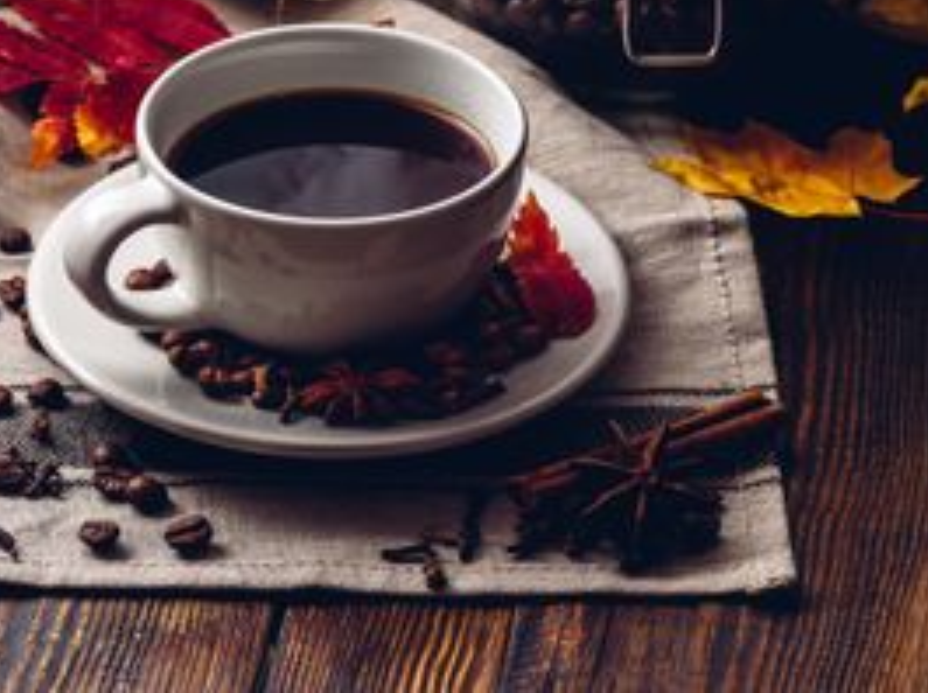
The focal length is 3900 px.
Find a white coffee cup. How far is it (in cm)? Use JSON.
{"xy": [306, 250], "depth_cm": 94.0}
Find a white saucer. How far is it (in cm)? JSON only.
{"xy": [257, 428], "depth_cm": 95.5}
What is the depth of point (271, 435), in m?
0.952
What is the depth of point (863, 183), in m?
1.075
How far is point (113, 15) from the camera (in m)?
1.120
